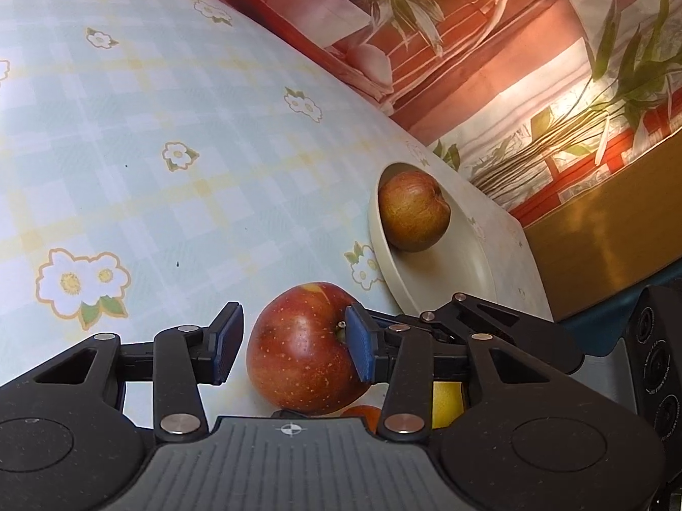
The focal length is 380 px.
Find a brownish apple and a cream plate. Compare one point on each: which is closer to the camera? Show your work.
Brownish apple: pixel (414, 209), depth ≈ 28.6 cm
Cream plate: pixel (422, 280), depth ≈ 32.1 cm
Compare the depths: 28.6 < 32.1
Closer: brownish apple
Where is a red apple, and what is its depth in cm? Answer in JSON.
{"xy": [298, 358], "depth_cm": 13.8}
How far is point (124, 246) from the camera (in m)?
0.18
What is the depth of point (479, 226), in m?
0.50
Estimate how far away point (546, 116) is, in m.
0.57
